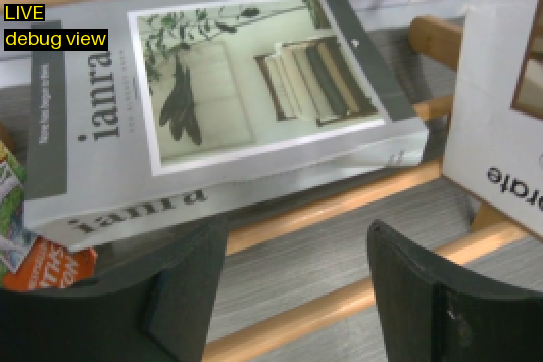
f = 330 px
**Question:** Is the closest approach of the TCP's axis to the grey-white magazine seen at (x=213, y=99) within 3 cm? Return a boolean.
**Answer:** False

